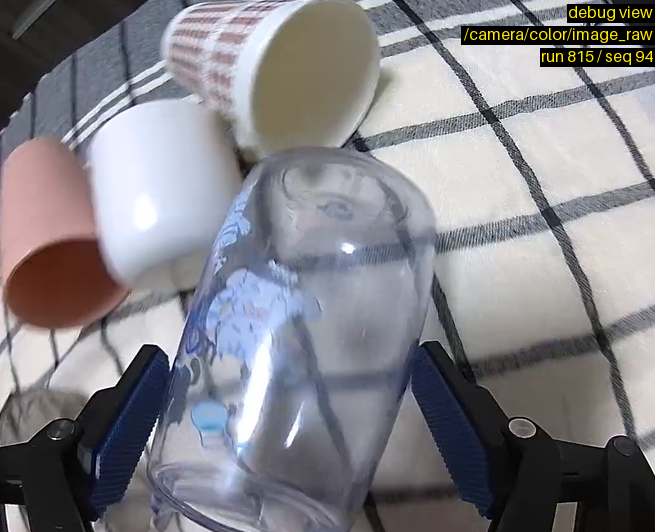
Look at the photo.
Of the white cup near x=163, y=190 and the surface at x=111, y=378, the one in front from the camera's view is the white cup near x=163, y=190.
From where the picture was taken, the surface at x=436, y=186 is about 16.2cm away.
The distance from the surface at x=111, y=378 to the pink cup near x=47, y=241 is 9.2cm.
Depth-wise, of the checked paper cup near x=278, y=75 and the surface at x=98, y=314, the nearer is the checked paper cup near x=278, y=75.
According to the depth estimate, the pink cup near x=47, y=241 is 14.0cm from the camera.
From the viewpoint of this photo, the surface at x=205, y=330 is 10.3cm away.
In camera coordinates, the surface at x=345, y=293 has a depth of 10.5cm.
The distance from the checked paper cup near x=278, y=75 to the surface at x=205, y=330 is 9.1cm.
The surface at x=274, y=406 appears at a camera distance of 9.6cm.
